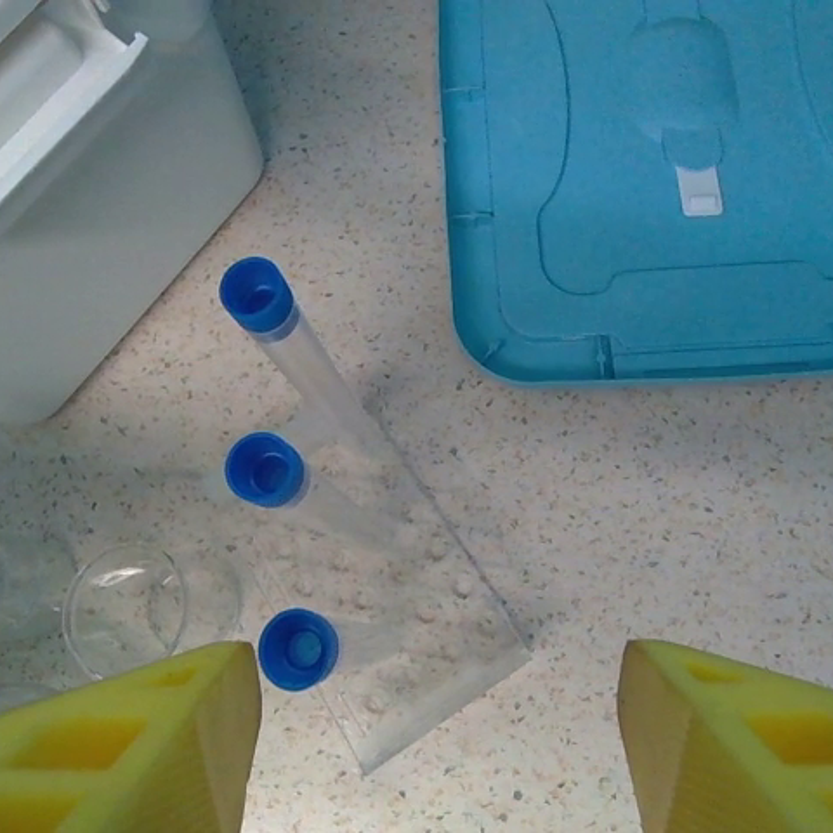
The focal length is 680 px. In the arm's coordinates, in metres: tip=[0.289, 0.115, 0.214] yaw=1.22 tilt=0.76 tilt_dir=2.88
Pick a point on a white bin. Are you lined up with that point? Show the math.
White bin: at (65, 146)
Going straight down, the gripper lands at: (476, 647)
Error right in the image ≈ -0.110 m
Error up in the image ≈ 0.139 m
Image right, in the arm's axes = (cos(yaw), sin(yaw)) = (cos(1.22), sin(1.22)) = (0.344, 0.939)
Image up, in the arm's axes = (-sin(yaw), cos(yaw)) = (-0.939, 0.344)
Move = error right · image right + error up · image up = -0.110 · (0.344, 0.939) + 0.139 · (-0.939, 0.344) = (-0.168, -0.055) m
New position = tip + move = (0.289, 0.115) + (-0.168, -0.055) = (0.121, 0.060) m
Distance to move = √((-0.168)² + (-0.055)²) = 0.177 m
Lined up (within 0.02 m)? 0.177 ≥ 0.02, so no
